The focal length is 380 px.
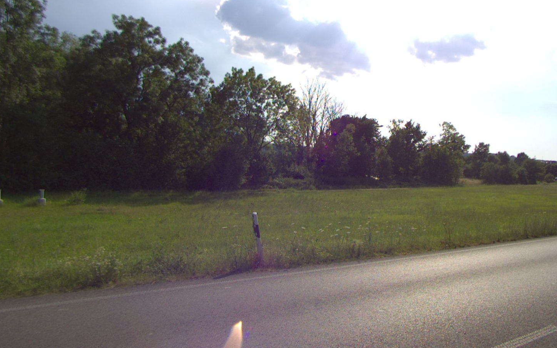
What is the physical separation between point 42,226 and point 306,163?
53.7 meters

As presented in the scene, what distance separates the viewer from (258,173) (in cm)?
4677

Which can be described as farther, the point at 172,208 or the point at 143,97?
the point at 143,97

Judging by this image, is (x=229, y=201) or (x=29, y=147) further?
(x=29, y=147)

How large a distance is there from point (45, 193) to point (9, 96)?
1123cm

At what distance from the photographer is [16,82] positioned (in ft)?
124

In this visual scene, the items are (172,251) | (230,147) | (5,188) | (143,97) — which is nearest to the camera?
(172,251)

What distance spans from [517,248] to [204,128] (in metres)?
41.6

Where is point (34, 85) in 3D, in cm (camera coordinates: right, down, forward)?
(-2306, -806, 3827)

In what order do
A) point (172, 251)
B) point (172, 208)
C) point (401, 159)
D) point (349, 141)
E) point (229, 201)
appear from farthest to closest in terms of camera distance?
point (401, 159) → point (349, 141) → point (229, 201) → point (172, 208) → point (172, 251)

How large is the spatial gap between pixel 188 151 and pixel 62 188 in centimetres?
1511

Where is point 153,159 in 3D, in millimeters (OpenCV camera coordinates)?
(-12151, -1345, 38252)

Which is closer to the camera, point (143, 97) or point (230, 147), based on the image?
point (143, 97)

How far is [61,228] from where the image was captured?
1288 centimetres

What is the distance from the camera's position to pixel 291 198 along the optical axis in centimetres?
2788

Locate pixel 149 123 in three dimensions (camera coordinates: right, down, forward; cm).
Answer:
(-1235, -462, 3774)

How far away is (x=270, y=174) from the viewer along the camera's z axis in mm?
52075

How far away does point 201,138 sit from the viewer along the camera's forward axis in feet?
141

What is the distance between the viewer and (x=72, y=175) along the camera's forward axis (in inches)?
1250

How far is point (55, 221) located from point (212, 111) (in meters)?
35.6

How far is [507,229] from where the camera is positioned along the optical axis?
12043mm

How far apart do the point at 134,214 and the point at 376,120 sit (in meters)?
57.5

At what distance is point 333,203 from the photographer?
2648cm
